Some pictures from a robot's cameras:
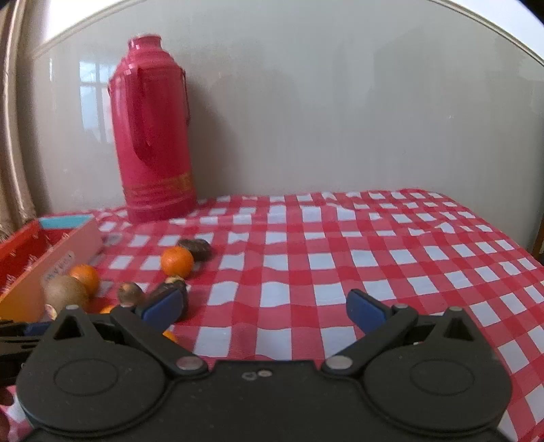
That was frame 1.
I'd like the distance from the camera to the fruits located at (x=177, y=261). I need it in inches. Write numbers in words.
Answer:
Eleven inches.
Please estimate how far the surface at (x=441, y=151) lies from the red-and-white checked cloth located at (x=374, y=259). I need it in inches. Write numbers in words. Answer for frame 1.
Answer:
Seventeen inches.
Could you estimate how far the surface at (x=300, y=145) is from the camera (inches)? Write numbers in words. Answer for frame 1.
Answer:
Twenty inches.
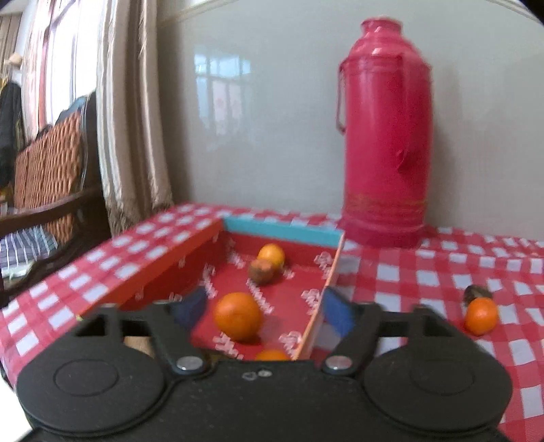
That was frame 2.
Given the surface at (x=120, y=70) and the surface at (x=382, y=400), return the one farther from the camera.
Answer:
The surface at (x=120, y=70).
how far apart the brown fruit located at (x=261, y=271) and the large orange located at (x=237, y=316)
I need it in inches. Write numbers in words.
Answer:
Three inches.
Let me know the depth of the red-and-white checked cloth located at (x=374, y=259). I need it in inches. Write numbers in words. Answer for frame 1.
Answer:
Twelve inches.
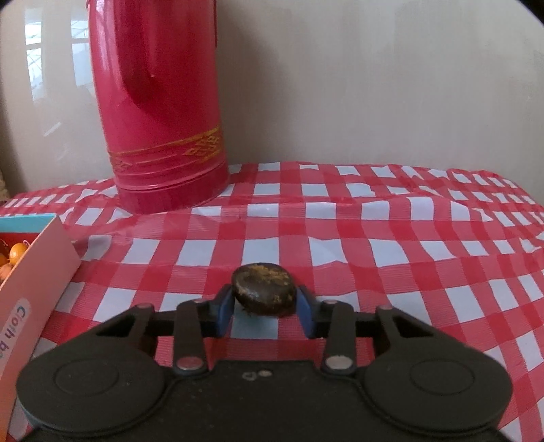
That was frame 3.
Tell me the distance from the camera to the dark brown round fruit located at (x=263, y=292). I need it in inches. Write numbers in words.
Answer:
Six inches.
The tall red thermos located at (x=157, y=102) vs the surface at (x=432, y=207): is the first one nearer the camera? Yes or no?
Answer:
Yes.
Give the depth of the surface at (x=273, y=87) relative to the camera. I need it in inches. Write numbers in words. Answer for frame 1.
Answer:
Eighteen inches.
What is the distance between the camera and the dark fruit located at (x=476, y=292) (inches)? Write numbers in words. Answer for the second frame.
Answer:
Eight inches.
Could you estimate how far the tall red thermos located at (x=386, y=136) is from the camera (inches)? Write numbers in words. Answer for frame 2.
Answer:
Twelve inches.
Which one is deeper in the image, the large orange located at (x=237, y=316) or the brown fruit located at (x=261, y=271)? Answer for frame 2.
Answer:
The brown fruit.
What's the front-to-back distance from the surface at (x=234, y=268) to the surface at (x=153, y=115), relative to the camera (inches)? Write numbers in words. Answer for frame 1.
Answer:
Two inches.
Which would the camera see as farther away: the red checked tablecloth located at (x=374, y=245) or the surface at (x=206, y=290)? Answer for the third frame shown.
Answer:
The red checked tablecloth located at (x=374, y=245).
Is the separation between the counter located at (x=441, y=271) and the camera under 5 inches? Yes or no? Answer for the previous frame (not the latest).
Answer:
No.
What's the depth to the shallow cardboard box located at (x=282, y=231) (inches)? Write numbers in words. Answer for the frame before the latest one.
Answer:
Thirteen inches.
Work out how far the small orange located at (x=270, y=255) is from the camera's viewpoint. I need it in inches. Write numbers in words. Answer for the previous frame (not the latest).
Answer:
Twelve inches.
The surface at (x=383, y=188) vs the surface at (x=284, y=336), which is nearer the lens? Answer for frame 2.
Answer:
The surface at (x=284, y=336).
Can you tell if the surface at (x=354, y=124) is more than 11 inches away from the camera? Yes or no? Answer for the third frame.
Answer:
Yes.
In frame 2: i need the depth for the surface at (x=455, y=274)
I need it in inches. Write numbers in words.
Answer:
Eleven inches.
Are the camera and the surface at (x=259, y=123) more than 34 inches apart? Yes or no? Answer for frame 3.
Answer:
No.
